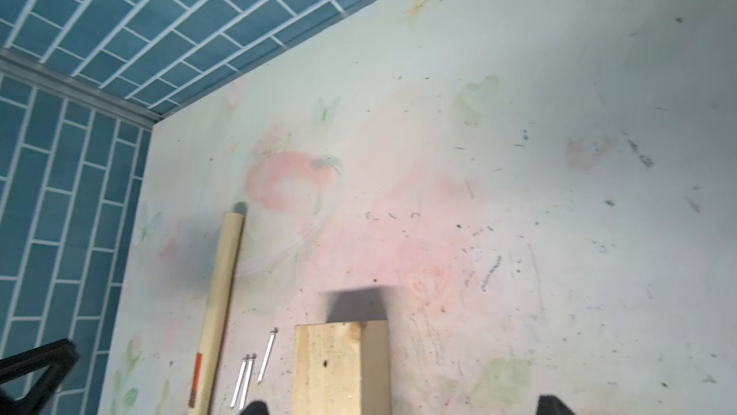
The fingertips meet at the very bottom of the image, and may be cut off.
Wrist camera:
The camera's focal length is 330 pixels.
### How much farther forward along the gripper's pointing direction is the wooden block at (340, 402) than the fingertips?
Options: 0.071 meters | 0.114 meters
0.114 meters

### Could you tell me how far to the left or right the wooden block at (340, 402) is from the fingers?
Options: right by 0.046 meters | left by 0.046 meters
left by 0.046 meters

